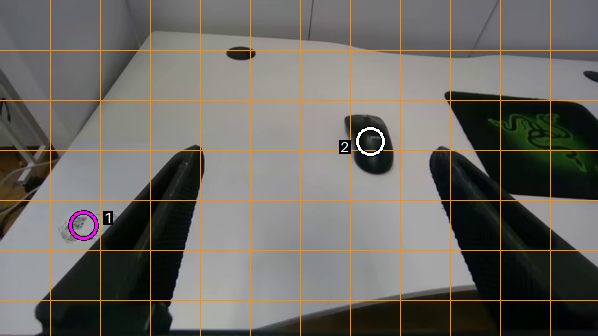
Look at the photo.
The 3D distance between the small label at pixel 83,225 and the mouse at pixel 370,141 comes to 35.6 centimetres.
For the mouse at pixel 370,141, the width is 5.3 centimetres.
